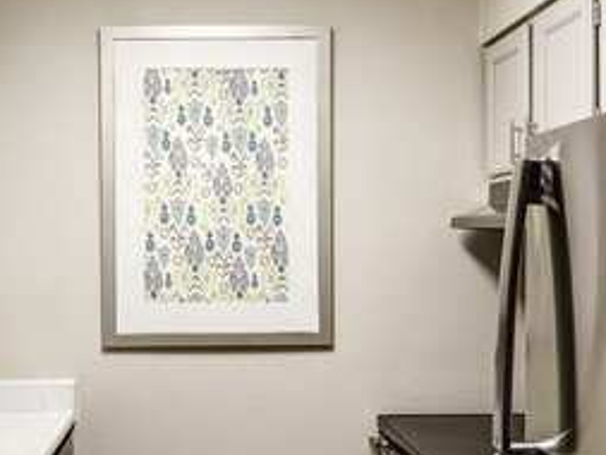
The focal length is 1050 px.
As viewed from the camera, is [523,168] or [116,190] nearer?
[523,168]

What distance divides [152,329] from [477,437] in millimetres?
1073

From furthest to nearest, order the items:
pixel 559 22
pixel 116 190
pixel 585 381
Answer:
pixel 116 190
pixel 559 22
pixel 585 381

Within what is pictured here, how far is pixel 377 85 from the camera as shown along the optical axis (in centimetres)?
352

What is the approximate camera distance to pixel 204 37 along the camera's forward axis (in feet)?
11.2

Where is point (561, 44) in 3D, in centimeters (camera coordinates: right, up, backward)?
(66, 47, -271)

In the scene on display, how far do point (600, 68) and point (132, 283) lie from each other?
5.50 feet

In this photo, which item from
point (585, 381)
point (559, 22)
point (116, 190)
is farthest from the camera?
point (116, 190)

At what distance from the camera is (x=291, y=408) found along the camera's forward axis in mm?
3500

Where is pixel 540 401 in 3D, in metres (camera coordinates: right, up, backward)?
(0.31, -0.23, -1.43)

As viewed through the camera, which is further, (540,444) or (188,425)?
(188,425)

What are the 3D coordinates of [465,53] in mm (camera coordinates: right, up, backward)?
(547, 588, -3555)

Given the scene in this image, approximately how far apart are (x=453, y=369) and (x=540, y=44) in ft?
3.89

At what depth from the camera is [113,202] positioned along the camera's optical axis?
3403mm

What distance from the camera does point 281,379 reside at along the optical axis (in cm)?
350

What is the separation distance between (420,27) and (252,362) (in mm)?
1255

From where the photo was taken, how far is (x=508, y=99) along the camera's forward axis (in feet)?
10.6

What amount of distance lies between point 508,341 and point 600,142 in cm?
31

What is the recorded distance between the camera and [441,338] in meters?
3.56

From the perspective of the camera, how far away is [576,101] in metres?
2.60

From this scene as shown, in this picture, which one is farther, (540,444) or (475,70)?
(475,70)

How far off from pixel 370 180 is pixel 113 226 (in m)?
0.86

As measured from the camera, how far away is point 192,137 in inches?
135
